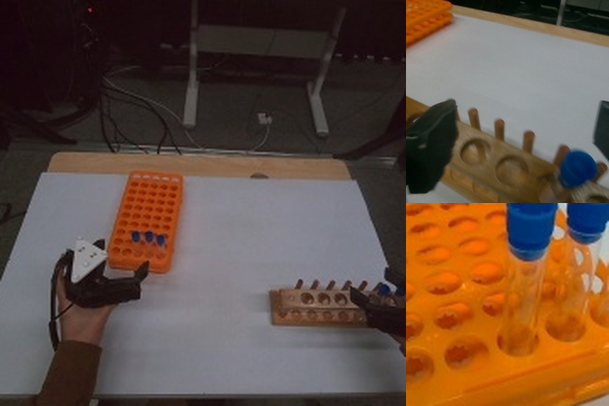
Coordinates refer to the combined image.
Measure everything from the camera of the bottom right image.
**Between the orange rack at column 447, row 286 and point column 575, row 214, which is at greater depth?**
It's the orange rack at column 447, row 286.

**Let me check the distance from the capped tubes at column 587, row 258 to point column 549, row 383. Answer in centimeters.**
Approximately 5.5 centimeters.

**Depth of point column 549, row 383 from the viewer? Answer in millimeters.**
It's 168 millimeters away.

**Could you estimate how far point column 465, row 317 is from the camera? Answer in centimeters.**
Point column 465, row 317 sits about 18.3 centimeters away.

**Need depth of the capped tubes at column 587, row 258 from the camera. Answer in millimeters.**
I'd estimate 148 millimeters.

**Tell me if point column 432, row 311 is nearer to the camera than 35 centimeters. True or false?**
true

